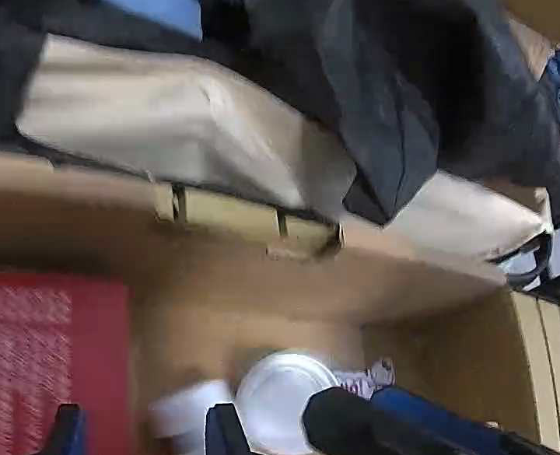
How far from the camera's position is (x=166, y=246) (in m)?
0.151

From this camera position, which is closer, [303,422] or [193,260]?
[303,422]

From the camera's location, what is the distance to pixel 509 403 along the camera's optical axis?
0.214 meters

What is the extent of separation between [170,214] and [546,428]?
36.2 centimetres

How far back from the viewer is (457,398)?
0.242 metres

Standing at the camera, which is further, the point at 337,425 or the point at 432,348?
the point at 432,348

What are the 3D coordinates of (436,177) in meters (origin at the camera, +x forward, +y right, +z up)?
(0.329, 0.113, 0.037)

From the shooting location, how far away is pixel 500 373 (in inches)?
8.80

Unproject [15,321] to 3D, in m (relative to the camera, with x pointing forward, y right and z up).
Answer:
(0.120, -0.075, -0.026)

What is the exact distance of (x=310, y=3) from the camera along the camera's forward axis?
236 millimetres

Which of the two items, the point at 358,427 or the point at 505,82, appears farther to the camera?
the point at 505,82

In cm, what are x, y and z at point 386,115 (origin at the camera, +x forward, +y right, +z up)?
(26.3, 6.2, 6.3)

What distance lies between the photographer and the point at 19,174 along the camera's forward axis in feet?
0.372

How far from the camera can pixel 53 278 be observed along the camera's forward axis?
13.3cm

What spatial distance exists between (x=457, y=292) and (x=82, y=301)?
0.575 feet

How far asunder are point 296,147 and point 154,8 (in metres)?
0.207

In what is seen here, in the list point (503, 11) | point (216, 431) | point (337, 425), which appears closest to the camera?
point (216, 431)

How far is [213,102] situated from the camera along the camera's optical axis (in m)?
0.249

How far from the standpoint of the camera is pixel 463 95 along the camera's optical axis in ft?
0.846

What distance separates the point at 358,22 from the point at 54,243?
7.46 inches

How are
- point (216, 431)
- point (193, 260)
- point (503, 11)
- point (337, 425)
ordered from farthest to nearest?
point (503, 11) > point (193, 260) > point (337, 425) > point (216, 431)

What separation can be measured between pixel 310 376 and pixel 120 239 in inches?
3.54

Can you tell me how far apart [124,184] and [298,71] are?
0.493 feet
